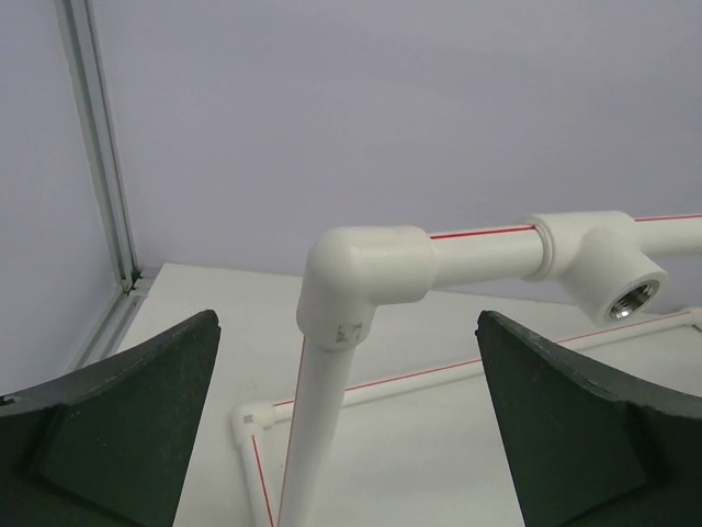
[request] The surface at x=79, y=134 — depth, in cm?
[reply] About 57 centimetres
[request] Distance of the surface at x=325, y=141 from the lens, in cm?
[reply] About 62 centimetres
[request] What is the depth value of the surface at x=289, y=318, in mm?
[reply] About 678 millimetres
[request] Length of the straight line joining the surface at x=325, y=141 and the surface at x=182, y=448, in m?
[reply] About 0.55 metres
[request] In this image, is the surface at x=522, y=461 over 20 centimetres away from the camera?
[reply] No
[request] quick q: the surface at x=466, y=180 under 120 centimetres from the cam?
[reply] Yes
